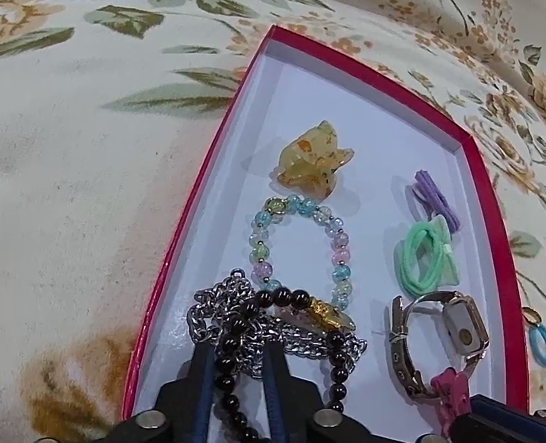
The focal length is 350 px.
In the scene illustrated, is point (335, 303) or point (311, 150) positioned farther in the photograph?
point (311, 150)

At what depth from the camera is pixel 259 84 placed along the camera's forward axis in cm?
24.3

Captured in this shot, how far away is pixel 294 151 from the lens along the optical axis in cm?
18.0

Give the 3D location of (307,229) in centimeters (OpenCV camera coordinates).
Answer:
(1.8, 0.4, 18.1)

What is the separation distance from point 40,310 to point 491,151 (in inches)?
17.72

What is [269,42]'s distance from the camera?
26.5 cm

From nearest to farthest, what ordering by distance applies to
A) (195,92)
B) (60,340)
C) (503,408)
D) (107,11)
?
(60,340) → (503,408) → (195,92) → (107,11)

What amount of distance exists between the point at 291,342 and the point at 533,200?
0.383m

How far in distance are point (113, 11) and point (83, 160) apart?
0.224m

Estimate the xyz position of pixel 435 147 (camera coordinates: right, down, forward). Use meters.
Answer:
(0.154, -0.073, 0.301)

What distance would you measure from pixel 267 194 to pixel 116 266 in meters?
0.086

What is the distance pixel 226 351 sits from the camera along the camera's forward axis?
0.406 feet

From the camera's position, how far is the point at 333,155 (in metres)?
0.192

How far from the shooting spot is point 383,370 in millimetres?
153

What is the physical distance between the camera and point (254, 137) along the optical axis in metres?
0.207

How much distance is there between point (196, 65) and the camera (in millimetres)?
251

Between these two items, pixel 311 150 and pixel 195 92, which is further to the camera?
pixel 195 92

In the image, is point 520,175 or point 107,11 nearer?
point 107,11

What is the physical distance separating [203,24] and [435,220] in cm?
27.7

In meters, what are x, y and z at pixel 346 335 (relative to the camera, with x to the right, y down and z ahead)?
(0.034, 0.051, 0.150)

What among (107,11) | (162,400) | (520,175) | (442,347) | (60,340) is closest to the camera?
(162,400)

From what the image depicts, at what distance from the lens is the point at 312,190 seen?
19.9cm

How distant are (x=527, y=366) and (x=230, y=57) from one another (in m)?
0.320
